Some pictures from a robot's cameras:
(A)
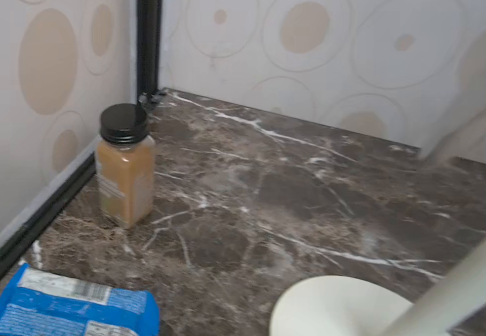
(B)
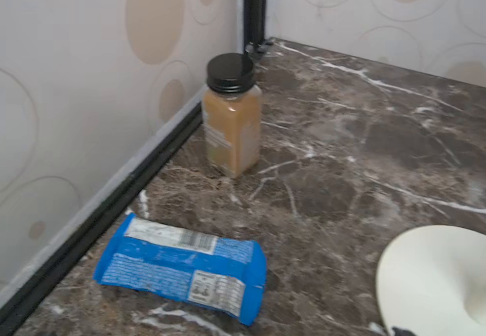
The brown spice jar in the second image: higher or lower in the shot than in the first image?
higher
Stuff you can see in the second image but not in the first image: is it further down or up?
down
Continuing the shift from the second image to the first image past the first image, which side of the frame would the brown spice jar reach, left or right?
left
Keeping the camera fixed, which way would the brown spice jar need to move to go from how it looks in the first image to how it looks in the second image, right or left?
right
